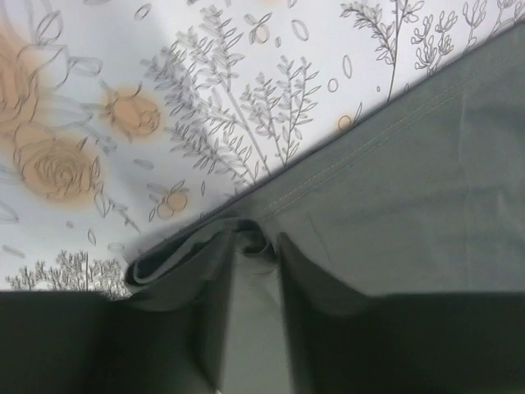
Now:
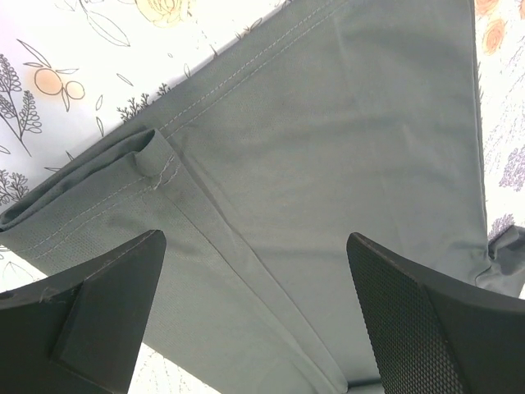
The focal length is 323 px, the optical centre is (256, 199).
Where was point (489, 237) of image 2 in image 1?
hidden
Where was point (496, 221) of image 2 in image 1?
hidden
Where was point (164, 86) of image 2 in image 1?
[64, 253]
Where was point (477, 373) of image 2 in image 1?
on the gripper
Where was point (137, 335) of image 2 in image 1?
on the gripper
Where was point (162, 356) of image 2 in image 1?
out of view
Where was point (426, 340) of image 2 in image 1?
on the gripper
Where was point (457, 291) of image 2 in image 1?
on the gripper
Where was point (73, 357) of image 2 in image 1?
on the gripper
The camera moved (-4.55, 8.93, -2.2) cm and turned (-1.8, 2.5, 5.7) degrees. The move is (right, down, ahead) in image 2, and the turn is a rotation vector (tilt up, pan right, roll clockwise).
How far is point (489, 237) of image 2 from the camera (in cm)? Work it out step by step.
Match in image 1: hidden, so can't triangulate
Depth by eye ≈ 40.6 cm
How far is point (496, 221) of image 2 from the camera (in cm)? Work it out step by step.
Match in image 1: hidden, so can't triangulate
Depth by eye ≈ 39.5 cm
